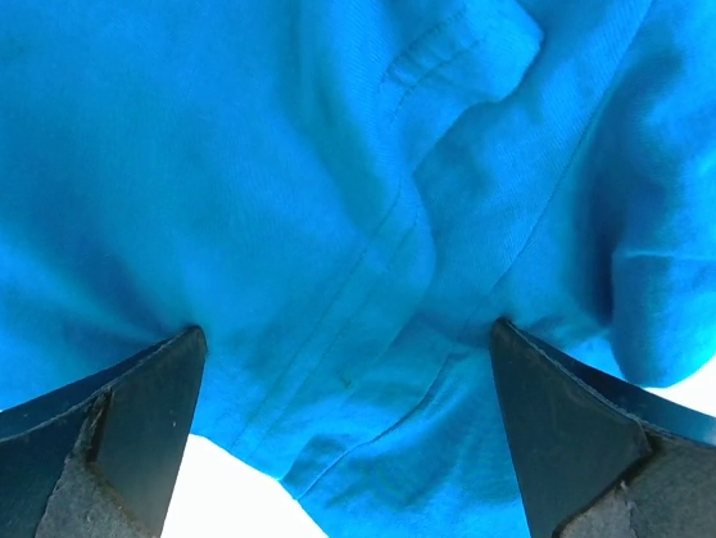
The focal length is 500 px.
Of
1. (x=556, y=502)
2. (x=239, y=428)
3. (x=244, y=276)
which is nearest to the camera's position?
(x=556, y=502)

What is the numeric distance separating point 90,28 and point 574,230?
115 millimetres

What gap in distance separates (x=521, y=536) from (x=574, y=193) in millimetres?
111

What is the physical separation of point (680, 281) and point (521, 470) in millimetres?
57

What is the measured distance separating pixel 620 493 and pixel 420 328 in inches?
2.62

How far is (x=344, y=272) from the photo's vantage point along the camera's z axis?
0.127m

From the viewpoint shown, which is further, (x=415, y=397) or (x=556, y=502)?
(x=415, y=397)

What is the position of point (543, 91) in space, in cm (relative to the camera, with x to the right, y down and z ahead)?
(3.9, -3.7, 10.6)

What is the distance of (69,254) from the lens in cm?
11.9

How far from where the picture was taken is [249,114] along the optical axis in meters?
0.109

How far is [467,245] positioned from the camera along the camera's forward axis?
0.124 m

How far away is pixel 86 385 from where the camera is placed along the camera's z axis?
9.6cm

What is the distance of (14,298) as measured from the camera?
12.1cm

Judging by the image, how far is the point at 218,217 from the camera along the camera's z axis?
0.387 ft

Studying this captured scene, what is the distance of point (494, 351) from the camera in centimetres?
14.3

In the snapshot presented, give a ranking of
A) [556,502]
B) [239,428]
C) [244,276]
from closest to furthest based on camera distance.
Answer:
[556,502] → [244,276] → [239,428]

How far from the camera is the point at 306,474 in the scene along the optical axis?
0.511 feet

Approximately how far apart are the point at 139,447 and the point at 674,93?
13.0 centimetres

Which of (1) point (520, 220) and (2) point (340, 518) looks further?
(2) point (340, 518)

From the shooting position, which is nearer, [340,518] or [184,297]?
[184,297]

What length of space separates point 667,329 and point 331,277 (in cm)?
8.0

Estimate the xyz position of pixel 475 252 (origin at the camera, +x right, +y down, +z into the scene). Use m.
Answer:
(0.029, -0.004, 0.125)

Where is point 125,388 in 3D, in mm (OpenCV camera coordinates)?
(-46, 23, 97)
